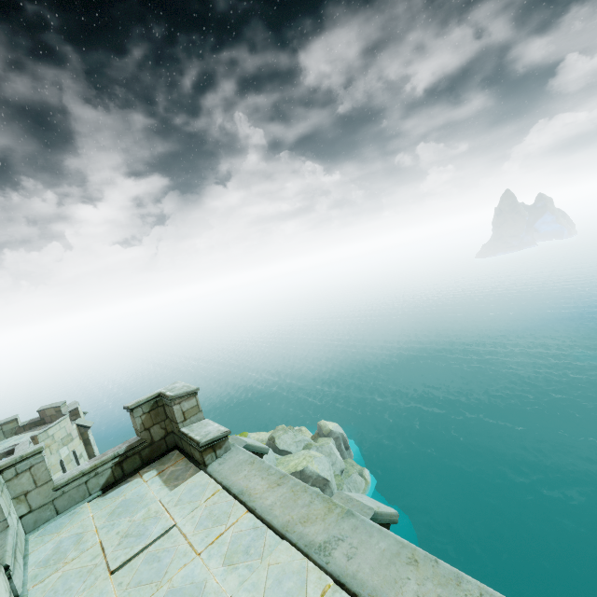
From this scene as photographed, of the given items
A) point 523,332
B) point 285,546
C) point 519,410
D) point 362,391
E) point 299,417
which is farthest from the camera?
point 523,332

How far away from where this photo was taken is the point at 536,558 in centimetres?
3338

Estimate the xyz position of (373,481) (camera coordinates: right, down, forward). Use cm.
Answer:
(801, 1956, 3186)

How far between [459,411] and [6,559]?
53.6 metres

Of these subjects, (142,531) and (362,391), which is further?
(362,391)

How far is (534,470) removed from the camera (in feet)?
136

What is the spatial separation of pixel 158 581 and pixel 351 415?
183 feet

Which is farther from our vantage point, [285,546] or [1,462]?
[1,462]

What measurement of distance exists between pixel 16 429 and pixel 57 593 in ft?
98.4

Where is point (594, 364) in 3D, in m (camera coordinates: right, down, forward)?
(49.61, 11.02, 50.00)

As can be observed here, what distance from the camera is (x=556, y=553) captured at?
34.2 metres

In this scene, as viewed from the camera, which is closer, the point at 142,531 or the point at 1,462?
the point at 142,531

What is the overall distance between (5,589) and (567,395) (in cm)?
6582

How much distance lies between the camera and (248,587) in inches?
135

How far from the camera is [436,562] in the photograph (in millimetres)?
3164

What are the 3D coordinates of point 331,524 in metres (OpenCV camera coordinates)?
(0.43, 2.97, 3.91)

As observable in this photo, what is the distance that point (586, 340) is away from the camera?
59000 mm

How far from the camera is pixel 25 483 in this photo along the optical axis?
5.30 m

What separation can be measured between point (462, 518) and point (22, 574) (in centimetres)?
4475

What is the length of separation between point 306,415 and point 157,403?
58664 mm

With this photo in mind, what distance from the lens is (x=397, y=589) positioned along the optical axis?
3.01 metres

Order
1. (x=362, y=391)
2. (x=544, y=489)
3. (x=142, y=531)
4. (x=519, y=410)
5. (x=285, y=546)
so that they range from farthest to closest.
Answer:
(x=362, y=391) → (x=519, y=410) → (x=544, y=489) → (x=142, y=531) → (x=285, y=546)

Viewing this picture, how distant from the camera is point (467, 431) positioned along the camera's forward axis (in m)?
43.8
